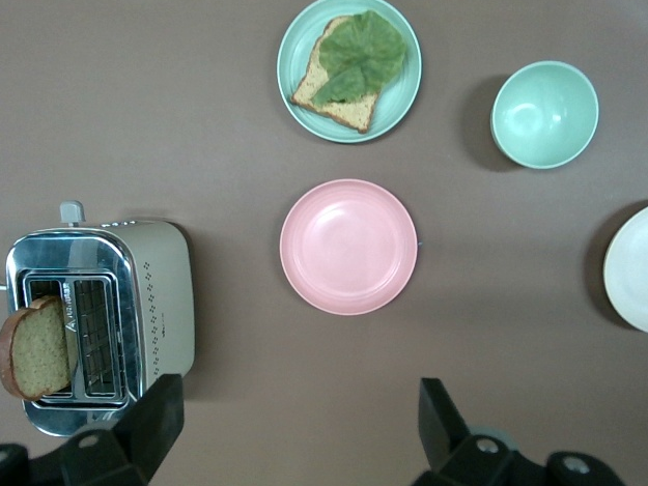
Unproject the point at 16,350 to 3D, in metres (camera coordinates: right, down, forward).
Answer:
(-0.322, 0.113, 0.417)

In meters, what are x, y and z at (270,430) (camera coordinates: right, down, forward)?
(-0.087, 0.304, 0.644)

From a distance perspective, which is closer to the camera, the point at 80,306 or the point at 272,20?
the point at 80,306

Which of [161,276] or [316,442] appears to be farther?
[316,442]

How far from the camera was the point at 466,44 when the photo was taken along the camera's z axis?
56.3cm

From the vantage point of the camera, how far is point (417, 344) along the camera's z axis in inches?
24.22

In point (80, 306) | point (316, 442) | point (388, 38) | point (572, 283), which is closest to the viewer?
point (80, 306)

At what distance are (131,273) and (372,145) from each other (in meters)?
0.363

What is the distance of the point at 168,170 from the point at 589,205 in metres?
0.623

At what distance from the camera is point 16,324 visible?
41.9 centimetres

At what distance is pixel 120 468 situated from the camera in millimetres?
88

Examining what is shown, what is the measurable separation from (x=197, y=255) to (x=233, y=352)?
16.4 centimetres

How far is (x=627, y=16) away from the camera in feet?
1.795

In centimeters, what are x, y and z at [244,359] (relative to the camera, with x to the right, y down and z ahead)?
(-12.6, 18.4, 63.3)

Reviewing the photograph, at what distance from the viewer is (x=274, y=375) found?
2.079 ft

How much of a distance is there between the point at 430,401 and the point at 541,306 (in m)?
0.552

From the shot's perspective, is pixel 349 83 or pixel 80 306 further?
pixel 349 83

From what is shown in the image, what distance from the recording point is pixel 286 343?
627 mm

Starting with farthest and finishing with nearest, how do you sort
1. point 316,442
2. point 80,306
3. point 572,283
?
point 316,442, point 572,283, point 80,306

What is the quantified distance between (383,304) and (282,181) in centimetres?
23.6

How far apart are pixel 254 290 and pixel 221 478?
0.326 meters

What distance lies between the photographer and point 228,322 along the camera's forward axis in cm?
62.8

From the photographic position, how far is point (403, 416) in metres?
0.629
